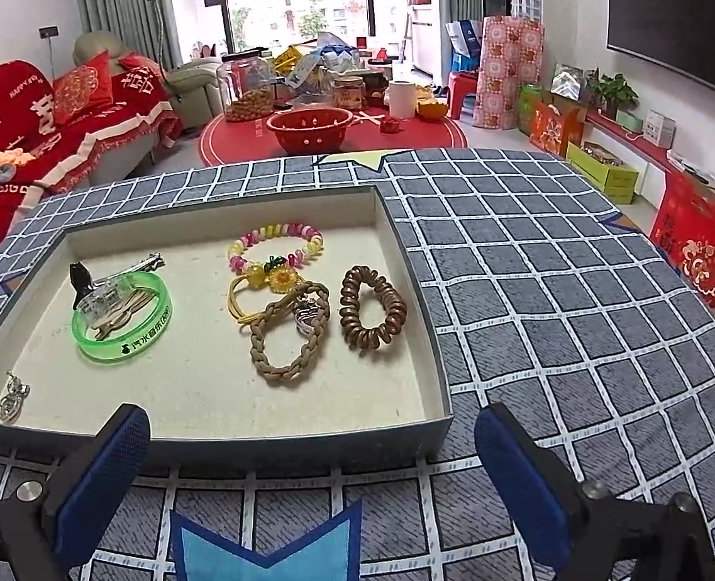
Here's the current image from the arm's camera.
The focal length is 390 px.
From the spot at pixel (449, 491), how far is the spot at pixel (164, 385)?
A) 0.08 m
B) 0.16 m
B) 0.16 m
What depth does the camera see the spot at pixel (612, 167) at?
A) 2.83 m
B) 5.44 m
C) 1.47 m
C) 1.47 m
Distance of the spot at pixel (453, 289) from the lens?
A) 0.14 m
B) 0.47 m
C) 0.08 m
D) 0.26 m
D) 0.26 m
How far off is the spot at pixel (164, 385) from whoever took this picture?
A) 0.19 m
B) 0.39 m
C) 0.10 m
A) 0.19 m
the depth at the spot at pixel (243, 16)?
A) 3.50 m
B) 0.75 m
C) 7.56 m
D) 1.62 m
A) 3.50 m
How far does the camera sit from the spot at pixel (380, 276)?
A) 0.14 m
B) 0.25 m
B) 0.25 m
